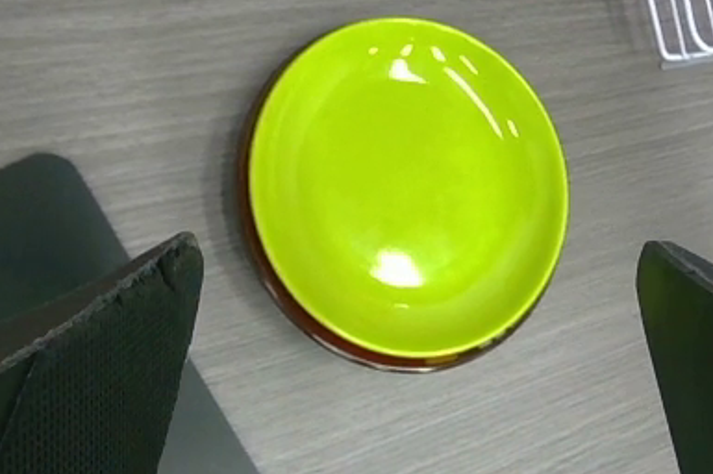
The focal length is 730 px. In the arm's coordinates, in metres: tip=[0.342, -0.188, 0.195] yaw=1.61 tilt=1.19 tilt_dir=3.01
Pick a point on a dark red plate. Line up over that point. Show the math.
Dark red plate: at (297, 308)
Where the gripper would land: (261, 311)
Error right in the picture ≈ 0.010 m
Error up in the picture ≈ 0.001 m
Picture right, in the arm's axes = (cos(yaw), sin(yaw)) = (cos(1.61), sin(1.61)) = (-0.039, 0.999)
Picture up, in the arm's axes = (-sin(yaw), cos(yaw)) = (-0.999, -0.039)
Move = error right · picture right + error up · picture up = 0.010 · (-0.039, 0.999) + 0.001 · (-0.999, -0.039) = (-0.001, 0.010) m
New position = tip + move = (0.342, -0.188) + (-0.001, 0.010) = (0.341, -0.178) m
Length of the move = √((-0.001)² + 0.010²) = 0.010 m
Lined up to begin with (within 0.02 m)? 0.010 < 0.02, so yes
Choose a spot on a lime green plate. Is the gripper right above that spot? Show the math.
Lime green plate: at (408, 187)
Where the gripper would land: (261, 311)
Error right in the picture ≈ 0.060 m
Error up in the picture ≈ 0.057 m
Picture right, in the arm's axes = (cos(yaw), sin(yaw)) = (cos(1.61), sin(1.61)) = (-0.039, 0.999)
Picture up, in the arm's axes = (-sin(yaw), cos(yaw)) = (-0.999, -0.039)
Move = error right · picture right + error up · picture up = 0.060 · (-0.039, 0.999) + 0.057 · (-0.999, -0.039) = (-0.059, 0.058) m
New position = tip + move = (0.342, -0.188) + (-0.059, 0.058) = (0.283, -0.130) m
Length of the move = √((-0.059)² + 0.058²) = 0.083 m
Lined up (within 0.02 m)? 0.083 ≥ 0.02, so no
